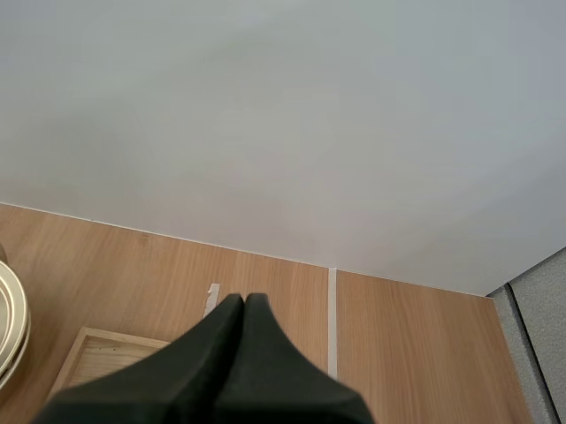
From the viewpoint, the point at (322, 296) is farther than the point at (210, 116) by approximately 17 cm.
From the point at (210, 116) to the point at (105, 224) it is 27 cm.
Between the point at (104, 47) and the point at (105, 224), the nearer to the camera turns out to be the point at (104, 47).
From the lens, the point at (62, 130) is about 35 cm away.
